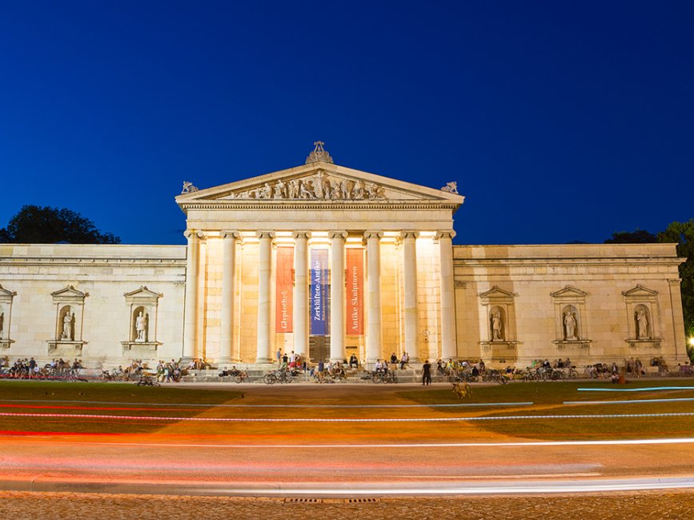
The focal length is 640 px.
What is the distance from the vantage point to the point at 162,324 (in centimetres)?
5550

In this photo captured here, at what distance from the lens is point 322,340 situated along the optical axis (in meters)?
55.6

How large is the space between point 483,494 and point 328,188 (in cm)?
4560

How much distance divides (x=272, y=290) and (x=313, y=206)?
7770 millimetres

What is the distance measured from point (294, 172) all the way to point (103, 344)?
22358mm

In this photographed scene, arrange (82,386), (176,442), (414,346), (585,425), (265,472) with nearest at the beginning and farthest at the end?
1. (265,472)
2. (176,442)
3. (585,425)
4. (82,386)
5. (414,346)

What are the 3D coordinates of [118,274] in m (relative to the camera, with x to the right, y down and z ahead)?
(-20.29, 1.31, 56.08)

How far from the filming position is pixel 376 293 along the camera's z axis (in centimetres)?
5193

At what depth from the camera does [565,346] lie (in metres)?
57.3

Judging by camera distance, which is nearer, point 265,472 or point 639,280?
point 265,472

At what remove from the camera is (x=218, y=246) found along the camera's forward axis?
179ft

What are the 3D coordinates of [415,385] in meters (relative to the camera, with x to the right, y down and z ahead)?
(4.39, 8.13, 42.09)

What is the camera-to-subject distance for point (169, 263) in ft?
184

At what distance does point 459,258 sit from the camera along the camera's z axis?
5834cm

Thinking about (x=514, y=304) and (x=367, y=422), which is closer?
(x=367, y=422)

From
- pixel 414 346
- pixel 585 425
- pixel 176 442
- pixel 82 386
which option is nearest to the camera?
pixel 176 442

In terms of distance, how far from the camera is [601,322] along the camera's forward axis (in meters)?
58.0

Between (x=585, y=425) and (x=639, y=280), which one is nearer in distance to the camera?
(x=585, y=425)

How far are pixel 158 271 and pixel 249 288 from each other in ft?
27.5

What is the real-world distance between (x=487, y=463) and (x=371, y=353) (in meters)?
40.3

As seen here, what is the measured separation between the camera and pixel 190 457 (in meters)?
11.5

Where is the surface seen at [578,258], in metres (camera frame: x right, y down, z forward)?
(20.61, -0.11, 58.77)

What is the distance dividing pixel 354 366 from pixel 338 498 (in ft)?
134
